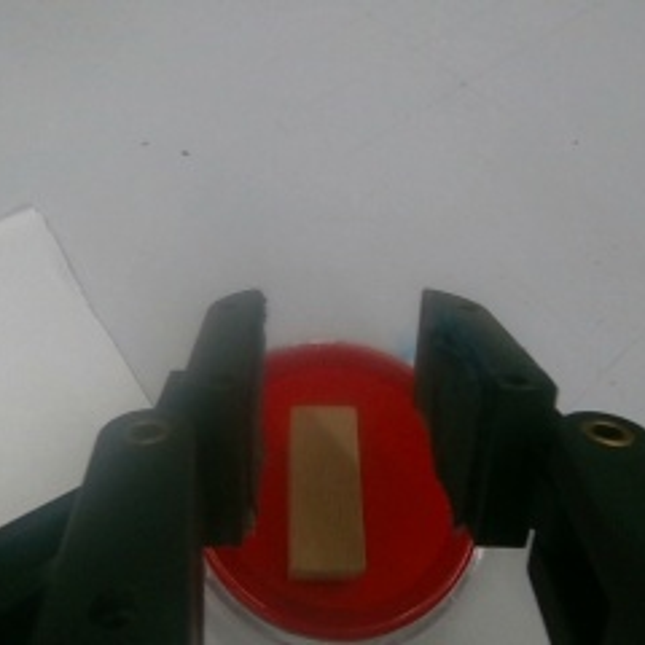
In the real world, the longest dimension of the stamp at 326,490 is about 1.4 inches.
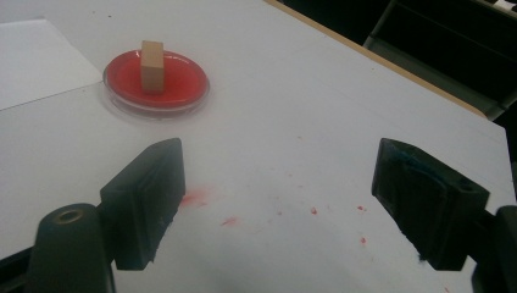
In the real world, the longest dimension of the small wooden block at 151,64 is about 1.5 inches.
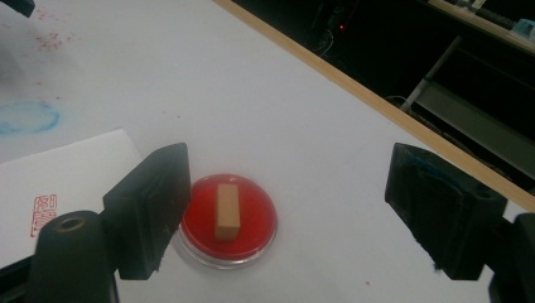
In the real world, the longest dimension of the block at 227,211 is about 1.6 inches.
